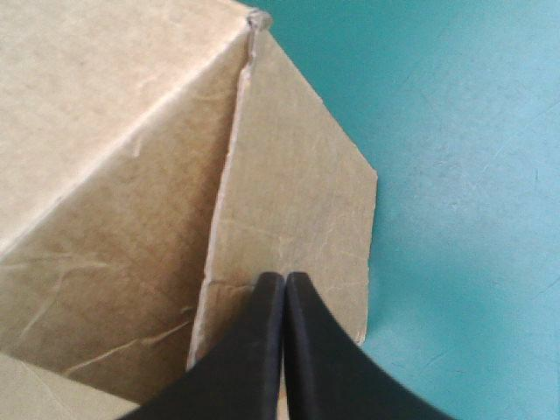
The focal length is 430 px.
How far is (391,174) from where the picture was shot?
0.281 m

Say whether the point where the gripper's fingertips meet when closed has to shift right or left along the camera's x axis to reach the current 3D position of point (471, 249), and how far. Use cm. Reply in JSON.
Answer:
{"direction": "right", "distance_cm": 11.3}

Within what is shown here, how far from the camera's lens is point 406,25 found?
0.941ft

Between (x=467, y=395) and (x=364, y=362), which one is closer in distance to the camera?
(x=364, y=362)

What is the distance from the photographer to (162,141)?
92 millimetres

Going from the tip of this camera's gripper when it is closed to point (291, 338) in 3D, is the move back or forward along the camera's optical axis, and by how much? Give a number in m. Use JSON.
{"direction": "back", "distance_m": 0.029}

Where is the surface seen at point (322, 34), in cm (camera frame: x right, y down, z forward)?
(3.1, -11.0, 30.8)

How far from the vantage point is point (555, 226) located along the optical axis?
0.244 m

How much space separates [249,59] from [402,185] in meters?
0.195

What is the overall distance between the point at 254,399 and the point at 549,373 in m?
0.241

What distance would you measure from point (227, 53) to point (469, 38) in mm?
224

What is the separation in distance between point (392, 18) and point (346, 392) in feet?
0.901

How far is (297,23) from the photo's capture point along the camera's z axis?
0.316m

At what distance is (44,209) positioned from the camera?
7.9cm

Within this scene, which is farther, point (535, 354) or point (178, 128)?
point (535, 354)

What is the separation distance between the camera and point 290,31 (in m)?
0.317

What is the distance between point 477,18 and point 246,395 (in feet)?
0.912

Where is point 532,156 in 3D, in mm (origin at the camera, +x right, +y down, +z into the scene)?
(146, -19, 252)

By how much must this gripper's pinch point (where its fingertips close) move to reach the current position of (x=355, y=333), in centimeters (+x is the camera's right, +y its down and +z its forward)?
(4.3, 5.1, 12.8)

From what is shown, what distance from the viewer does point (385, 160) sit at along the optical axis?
284 millimetres

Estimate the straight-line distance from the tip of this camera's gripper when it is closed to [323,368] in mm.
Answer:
48

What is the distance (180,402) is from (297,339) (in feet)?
0.097

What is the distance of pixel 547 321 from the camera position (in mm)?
241

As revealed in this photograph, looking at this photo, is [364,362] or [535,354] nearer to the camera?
[364,362]

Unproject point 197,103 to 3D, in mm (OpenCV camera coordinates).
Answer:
(-18, -19, 97)
